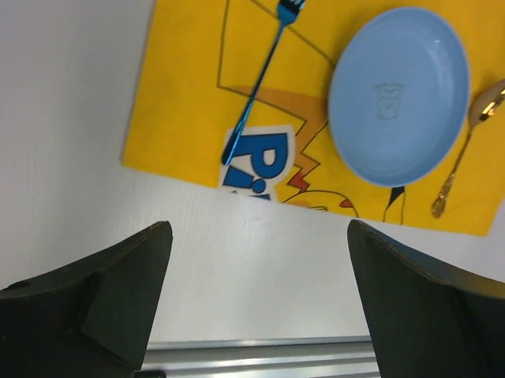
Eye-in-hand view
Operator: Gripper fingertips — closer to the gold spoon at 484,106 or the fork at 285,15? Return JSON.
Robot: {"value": "fork"}
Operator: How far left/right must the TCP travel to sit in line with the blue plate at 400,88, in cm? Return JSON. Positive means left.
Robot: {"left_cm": -17.1}
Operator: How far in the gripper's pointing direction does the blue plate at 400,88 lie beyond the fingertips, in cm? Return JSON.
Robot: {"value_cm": 25.3}
